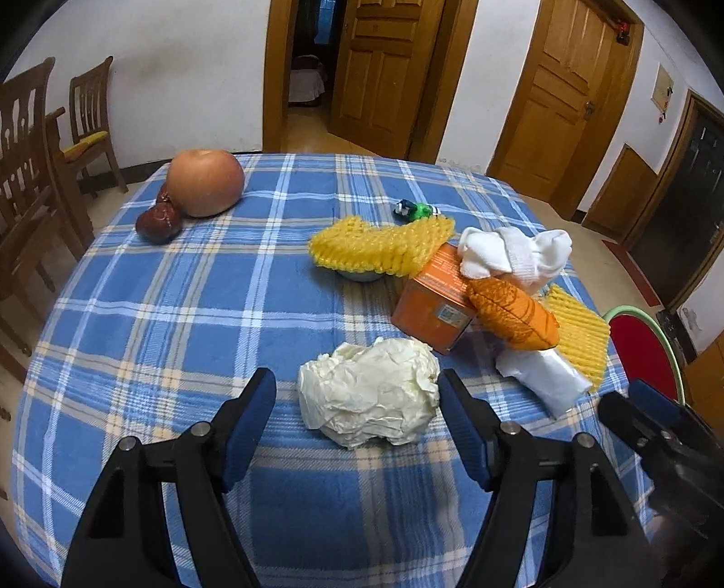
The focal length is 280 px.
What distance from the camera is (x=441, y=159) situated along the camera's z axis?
4.802 feet

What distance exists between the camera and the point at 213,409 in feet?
0.418

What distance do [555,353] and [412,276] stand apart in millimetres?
105

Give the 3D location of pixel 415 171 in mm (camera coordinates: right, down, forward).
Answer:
(72, -167, 349)

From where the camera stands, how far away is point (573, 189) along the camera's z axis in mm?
1650

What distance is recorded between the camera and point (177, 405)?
12.3 centimetres

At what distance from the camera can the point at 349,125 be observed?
73.31 inches

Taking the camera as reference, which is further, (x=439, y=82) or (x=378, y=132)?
(x=378, y=132)

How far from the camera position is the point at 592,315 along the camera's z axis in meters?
0.194

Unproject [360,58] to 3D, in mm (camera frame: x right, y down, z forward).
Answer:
(-5, -1648, 1442)

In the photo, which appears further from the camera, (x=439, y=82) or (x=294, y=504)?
(x=439, y=82)

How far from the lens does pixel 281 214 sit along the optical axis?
24.6 cm

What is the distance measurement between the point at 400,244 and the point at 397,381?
72mm

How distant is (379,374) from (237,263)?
14.6cm

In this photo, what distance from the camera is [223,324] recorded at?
16.3 centimetres

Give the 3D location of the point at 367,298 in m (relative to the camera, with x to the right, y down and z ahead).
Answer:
(0.004, 0.003, 0.194)

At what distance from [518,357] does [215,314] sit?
19.6 cm

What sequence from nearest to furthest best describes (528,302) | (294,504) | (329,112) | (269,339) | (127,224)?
(294,504), (528,302), (269,339), (127,224), (329,112)

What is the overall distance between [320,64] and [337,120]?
1.592m

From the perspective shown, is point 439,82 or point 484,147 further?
point 484,147

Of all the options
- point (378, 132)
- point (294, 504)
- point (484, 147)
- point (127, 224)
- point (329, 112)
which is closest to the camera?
point (294, 504)

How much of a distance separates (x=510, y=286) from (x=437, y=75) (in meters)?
1.559

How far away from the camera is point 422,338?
173mm
